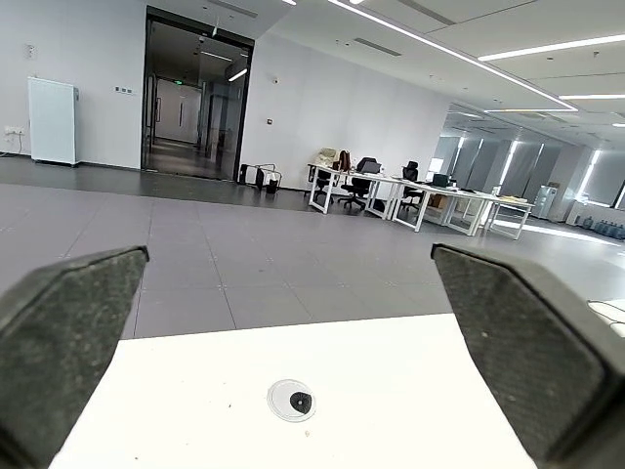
The distance between the lens and the spot at (473, 449) is 34.6 cm.
The z-distance from the camera to the spot at (312, 363) is 43.2 cm.
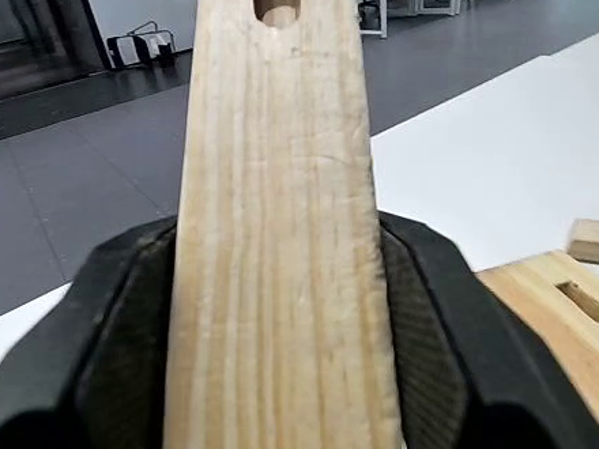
The distance between the lens and the spot at (418, 388) is 6.4 cm.
The z-distance from the camera to the spot at (440, 127) is 56.0 cm.
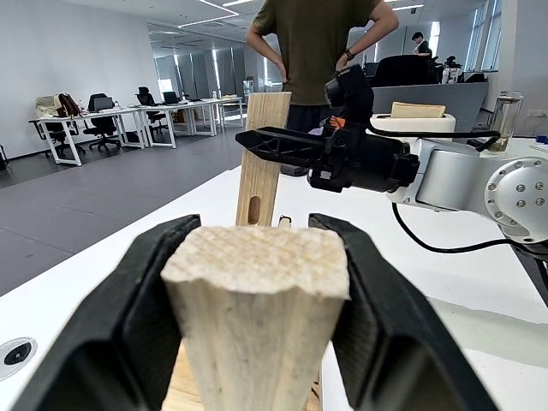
The distance between the lens and the spot at (533, 313) is 29.9 cm.
The z-distance from the camera to the spot at (68, 331) is 5.2 cm.
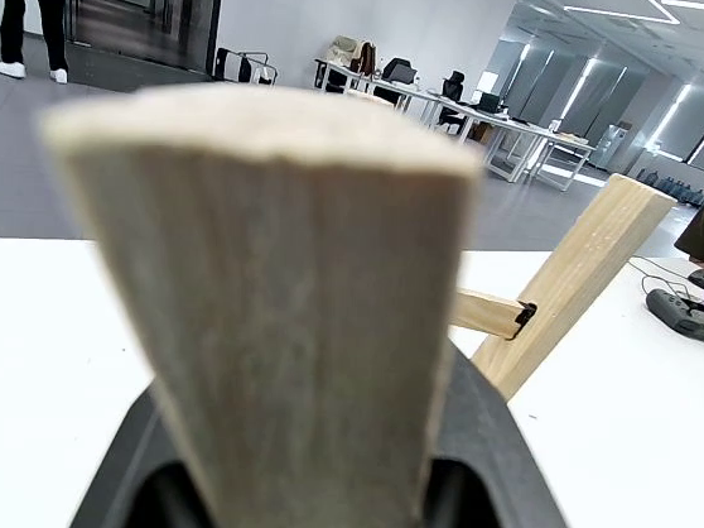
The distance between the lens and the spot at (381, 190) is 4.3 cm.
The z-distance from the camera to the spot at (319, 392) is 5.2 cm.
